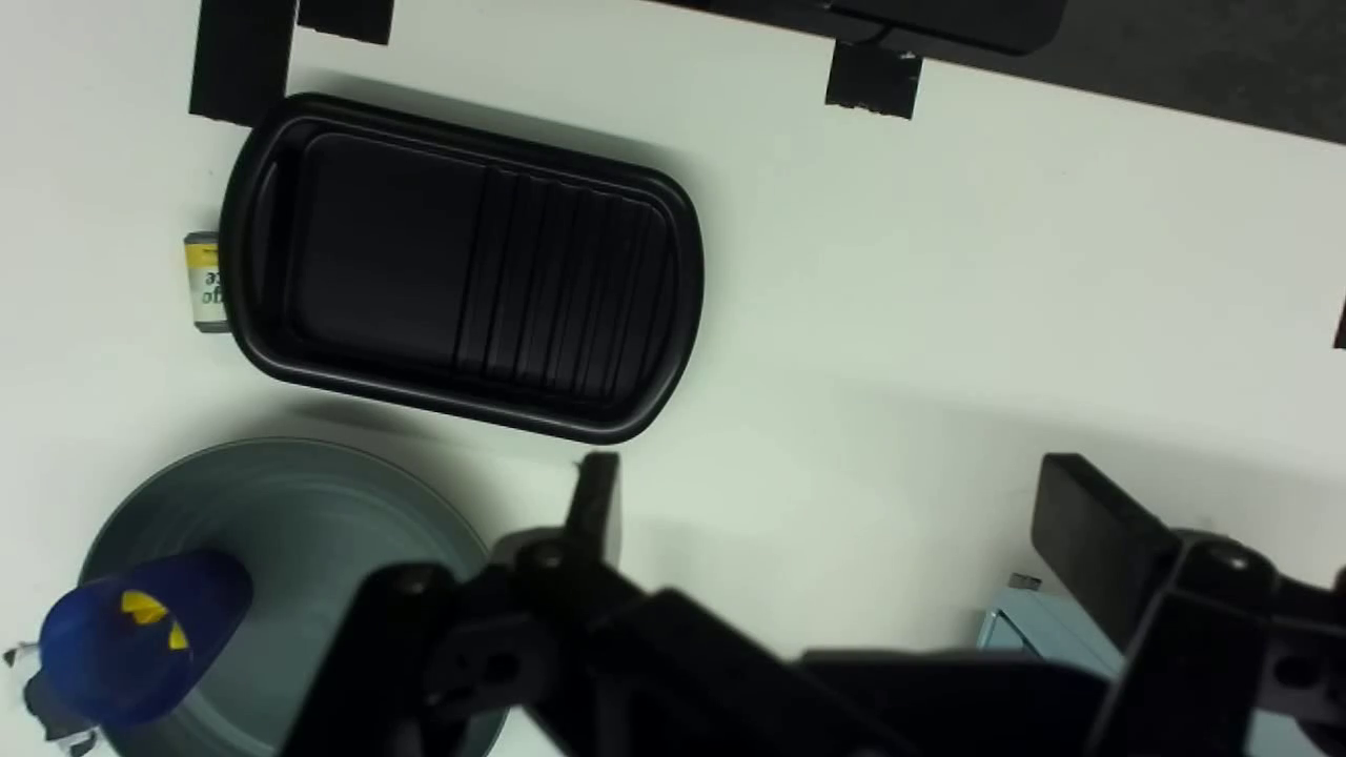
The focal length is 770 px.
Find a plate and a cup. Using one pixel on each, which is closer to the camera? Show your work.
Plate: at (326, 527), depth ≈ 46.0 cm
Cup: at (99, 657), depth ≈ 38.6 cm
Compare the depths: 38.6 < 46.0
Closer: cup
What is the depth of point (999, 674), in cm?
9.4
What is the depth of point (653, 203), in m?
0.422
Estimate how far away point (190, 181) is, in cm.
43.0
